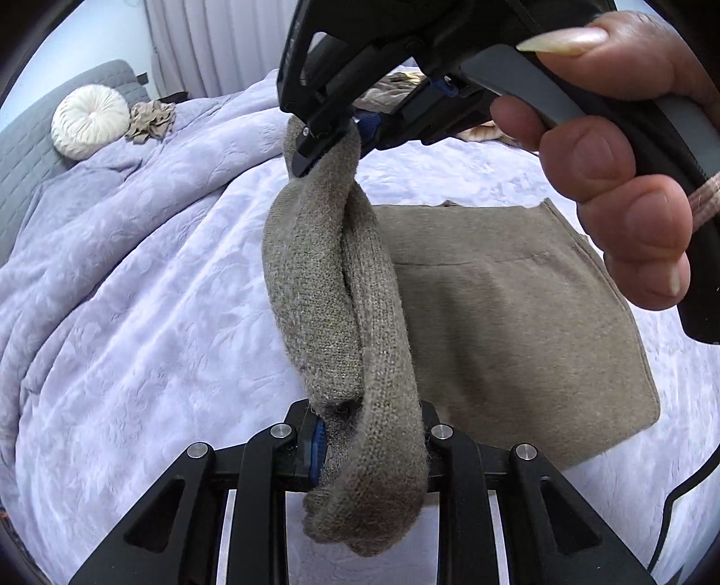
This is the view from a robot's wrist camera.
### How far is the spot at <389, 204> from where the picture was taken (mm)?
about 312mm

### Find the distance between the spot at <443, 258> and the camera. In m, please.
about 0.247m

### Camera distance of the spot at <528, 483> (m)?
about 0.051m

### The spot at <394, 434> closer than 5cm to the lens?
no

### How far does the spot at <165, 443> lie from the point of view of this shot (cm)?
about 17.7cm

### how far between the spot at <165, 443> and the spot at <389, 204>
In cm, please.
about 34.3cm

